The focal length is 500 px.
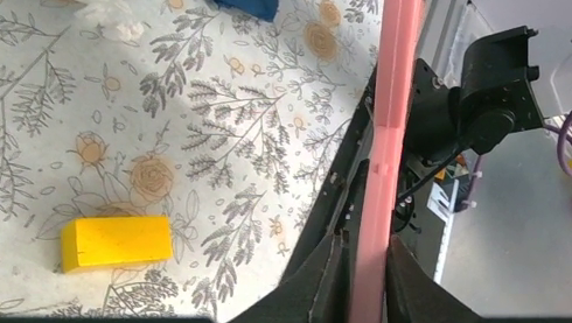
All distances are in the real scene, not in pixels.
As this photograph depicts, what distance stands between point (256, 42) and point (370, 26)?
16.5 cm

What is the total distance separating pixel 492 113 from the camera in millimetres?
397

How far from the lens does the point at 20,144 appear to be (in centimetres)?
29.9

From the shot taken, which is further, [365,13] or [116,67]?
[365,13]

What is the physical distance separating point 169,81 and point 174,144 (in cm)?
4.7

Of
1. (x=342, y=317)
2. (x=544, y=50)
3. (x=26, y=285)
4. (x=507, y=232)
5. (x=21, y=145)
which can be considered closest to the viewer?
(x=342, y=317)

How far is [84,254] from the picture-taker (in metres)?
0.274

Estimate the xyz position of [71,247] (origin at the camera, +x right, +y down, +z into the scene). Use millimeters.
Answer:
(-109, 45, 279)

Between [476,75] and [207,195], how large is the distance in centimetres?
24.3

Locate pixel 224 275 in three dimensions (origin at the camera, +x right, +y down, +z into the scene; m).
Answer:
(-0.039, 0.077, 0.345)

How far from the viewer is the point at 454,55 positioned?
0.631m

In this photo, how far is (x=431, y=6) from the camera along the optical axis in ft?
2.066

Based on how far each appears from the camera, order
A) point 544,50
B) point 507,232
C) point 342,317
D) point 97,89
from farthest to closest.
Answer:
point 507,232 > point 544,50 > point 97,89 > point 342,317

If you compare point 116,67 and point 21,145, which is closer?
point 21,145

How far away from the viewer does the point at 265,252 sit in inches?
14.55

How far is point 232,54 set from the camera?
409 millimetres

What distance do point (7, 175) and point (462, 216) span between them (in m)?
0.420

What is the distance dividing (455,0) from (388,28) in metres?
0.605

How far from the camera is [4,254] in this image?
27.7 cm

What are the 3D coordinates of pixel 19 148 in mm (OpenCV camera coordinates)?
(-141, -7, 298)

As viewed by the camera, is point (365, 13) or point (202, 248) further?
point (365, 13)

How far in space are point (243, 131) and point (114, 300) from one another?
0.495ft

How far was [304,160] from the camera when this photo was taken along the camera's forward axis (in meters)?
0.419
